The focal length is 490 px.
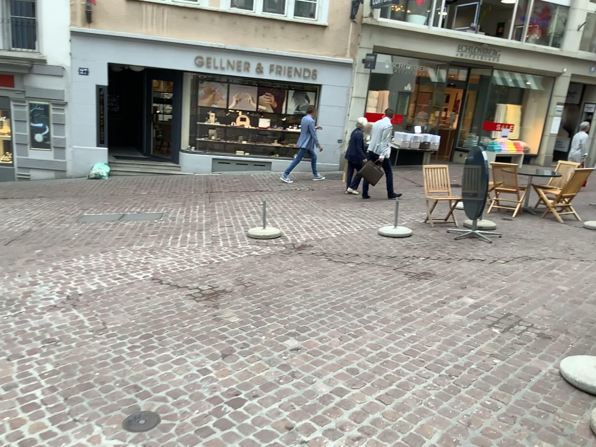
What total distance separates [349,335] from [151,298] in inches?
71.9

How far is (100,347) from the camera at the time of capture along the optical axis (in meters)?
3.36

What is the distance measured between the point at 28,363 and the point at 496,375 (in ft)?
9.54

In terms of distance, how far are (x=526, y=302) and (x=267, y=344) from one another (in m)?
2.39

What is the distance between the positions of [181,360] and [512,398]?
199 centimetres

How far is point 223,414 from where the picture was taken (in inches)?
101

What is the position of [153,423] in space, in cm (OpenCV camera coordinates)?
(-70, 101, 250)

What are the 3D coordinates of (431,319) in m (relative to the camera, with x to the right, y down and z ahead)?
(1.09, 0.75, 3.90)

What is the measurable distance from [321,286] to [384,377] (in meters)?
1.72

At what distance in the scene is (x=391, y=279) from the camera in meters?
4.89

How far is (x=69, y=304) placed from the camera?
416cm

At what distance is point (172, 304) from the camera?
4168 millimetres

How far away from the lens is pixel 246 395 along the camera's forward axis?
276 centimetres

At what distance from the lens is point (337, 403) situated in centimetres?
270

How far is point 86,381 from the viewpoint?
2893mm

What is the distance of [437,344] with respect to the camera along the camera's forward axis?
3.44 metres

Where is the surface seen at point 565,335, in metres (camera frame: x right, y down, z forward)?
(2.02, 0.82, 3.65)
